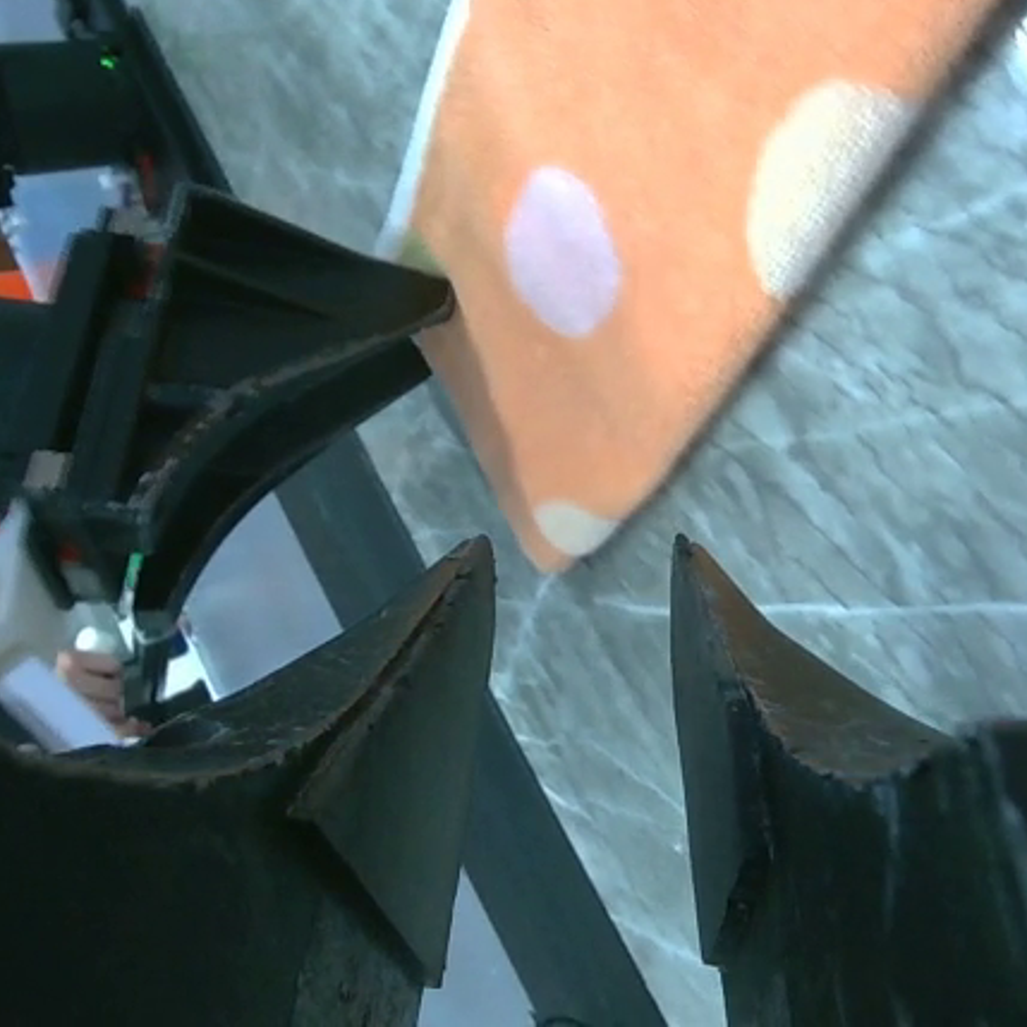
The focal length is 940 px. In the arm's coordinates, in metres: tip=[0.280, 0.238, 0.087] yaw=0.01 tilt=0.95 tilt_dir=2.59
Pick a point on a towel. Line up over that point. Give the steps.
Towel: at (693, 63)
Going straight down, the gripper lands at: (868, 438)
Gap right in the picture ≈ -0.047 m
Gap up in the picture ≈ 0.070 m
Picture right, in the arm's axes = (cos(yaw), sin(yaw)) = (cos(0.01), sin(0.01)) = (1.000, 0.010)
Picture up, in the arm's axes = (-sin(yaw), cos(yaw)) = (-0.010, 1.000)
Move = gap right · picture right + gap up · picture up = -0.047 · (1.000, 0.010) + 0.070 · (-0.010, 1.000) = (-0.048, 0.070) m
New position = tip + move = (0.280, 0.238) + (-0.048, 0.070) = (0.232, 0.308) m
Distance to move = √((-0.048)² + 0.070²) = 0.085 m
Lined up to begin with (within 0.02 m)? 0.085 ≥ 0.02, so no
